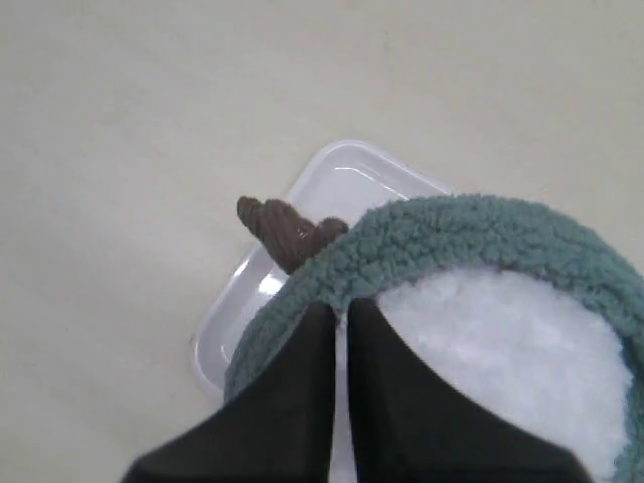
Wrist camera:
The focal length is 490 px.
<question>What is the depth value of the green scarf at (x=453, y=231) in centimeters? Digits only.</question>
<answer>15.6</answer>
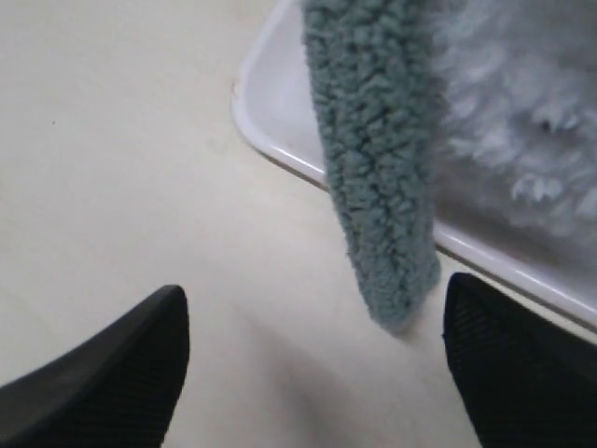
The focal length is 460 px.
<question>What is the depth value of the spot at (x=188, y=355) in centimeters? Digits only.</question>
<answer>12.1</answer>
